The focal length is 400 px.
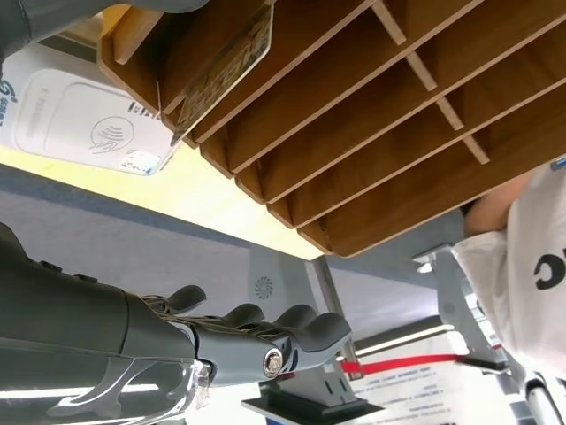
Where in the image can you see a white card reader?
(80, 124)

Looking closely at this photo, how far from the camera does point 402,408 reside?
23.852 feet

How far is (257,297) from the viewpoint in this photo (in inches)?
62.23

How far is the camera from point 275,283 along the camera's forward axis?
155.1cm

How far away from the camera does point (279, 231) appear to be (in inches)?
21.20

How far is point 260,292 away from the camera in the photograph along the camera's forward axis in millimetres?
1578

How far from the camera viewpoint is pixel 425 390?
23.498 ft

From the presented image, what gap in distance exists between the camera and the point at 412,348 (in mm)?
7527

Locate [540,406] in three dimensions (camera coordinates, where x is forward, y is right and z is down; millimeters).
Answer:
(1665, 1031, 782)

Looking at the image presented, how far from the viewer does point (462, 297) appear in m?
3.39

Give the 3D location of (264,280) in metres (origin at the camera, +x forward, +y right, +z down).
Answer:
(1.583, -0.076, 0.273)
